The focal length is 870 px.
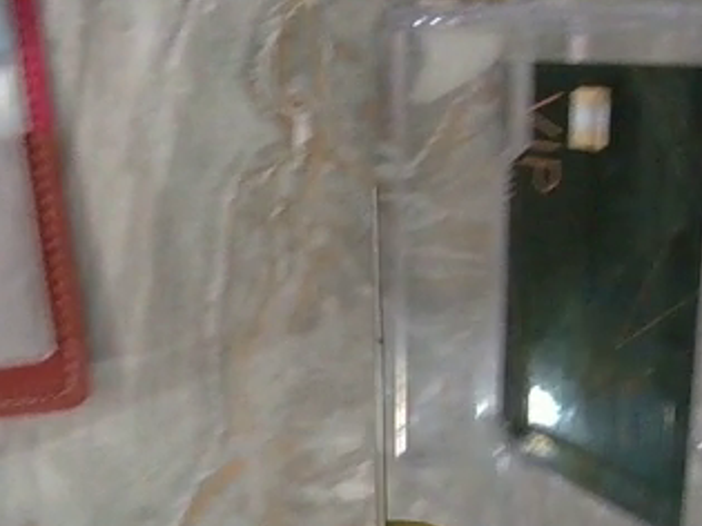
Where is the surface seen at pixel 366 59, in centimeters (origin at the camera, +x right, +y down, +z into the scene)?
(0.3, -4.4, 18.4)

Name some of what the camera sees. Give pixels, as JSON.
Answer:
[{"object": "thin credit card", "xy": [379, 346]}, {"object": "dark card", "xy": [611, 290]}]

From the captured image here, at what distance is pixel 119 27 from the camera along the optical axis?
0.177 meters

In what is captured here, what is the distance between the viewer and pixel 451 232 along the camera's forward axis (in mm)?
195

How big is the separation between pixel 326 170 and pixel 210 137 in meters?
0.026

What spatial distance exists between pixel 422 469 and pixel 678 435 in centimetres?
6.9

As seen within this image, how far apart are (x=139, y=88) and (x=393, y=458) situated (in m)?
0.102

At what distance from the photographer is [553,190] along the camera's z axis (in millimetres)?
173

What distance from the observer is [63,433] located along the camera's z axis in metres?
0.197

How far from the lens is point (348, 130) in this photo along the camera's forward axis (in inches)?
7.38

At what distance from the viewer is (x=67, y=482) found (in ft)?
0.655

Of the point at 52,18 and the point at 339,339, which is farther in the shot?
the point at 339,339

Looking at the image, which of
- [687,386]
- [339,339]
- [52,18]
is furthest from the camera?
[339,339]

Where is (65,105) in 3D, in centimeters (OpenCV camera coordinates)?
(-5.9, -3.3, 18.0)

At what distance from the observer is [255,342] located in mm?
197

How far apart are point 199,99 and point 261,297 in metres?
0.045

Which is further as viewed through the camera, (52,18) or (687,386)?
(52,18)

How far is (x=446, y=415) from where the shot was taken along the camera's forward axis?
8.11 inches
